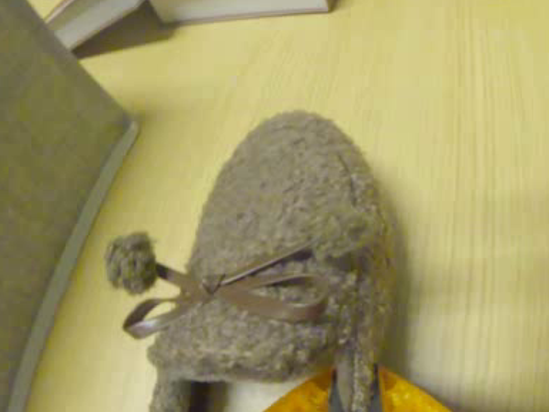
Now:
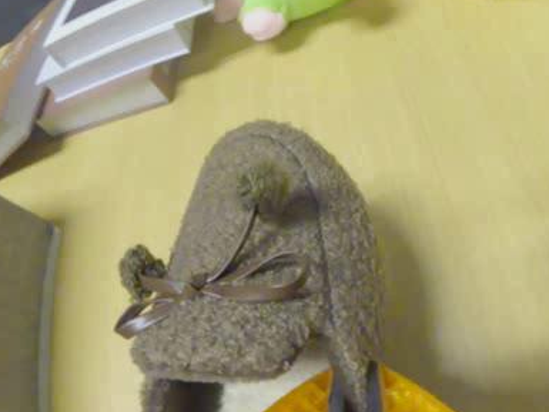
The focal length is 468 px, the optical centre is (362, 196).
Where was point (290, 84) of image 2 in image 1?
[485, 28]
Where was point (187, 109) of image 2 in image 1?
[350, 24]
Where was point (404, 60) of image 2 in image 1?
out of view
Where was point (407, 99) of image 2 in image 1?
out of view
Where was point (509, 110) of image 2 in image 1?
out of view
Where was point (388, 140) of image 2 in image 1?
out of view
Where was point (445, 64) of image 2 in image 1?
out of view
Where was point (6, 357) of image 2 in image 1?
out of view
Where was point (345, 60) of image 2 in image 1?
out of view
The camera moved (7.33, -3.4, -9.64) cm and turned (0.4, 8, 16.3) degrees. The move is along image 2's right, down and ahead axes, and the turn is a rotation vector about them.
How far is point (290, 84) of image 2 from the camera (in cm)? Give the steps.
In image 1: (485, 28)
Lens distortion: too large to triangulate
Depth by eye ≈ 39.9 cm
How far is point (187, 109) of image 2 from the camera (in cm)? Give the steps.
In image 1: (350, 24)
Lens distortion: too large to triangulate
Depth by eye ≈ 40.9 cm
